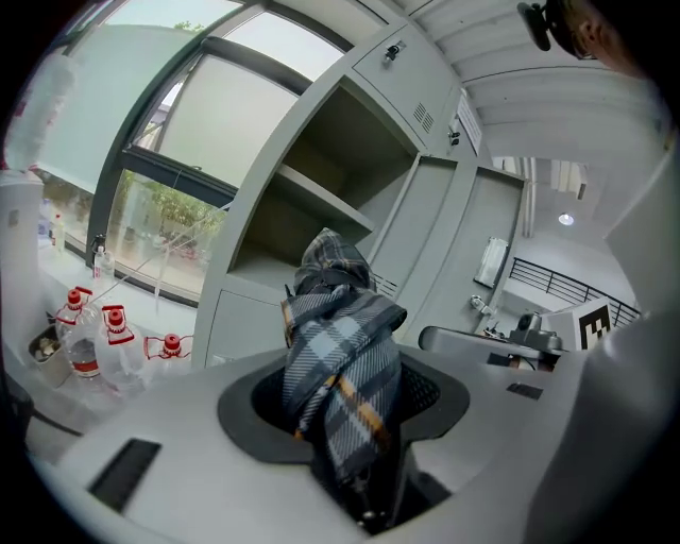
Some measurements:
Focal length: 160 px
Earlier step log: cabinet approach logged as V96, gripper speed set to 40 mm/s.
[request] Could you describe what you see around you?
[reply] I'm looking at a plaid fabric item in front of a grey metal cabinet with its doors open and empty shelves inside. To the left are large windows with blinds partly drawn and several clear plastic bottles with red caps. On the right, there's a dark railing and a white ceiling in the background.
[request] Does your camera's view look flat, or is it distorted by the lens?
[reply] It's strongly distorted by a fisheye-style lens, with straight lines bending and dark corners around the view.
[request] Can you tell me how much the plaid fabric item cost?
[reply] I can't tell its price from a photo.
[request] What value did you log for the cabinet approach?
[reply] V96
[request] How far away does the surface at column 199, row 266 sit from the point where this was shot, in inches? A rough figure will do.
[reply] 33
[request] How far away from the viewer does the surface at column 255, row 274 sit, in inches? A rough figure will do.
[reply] 11
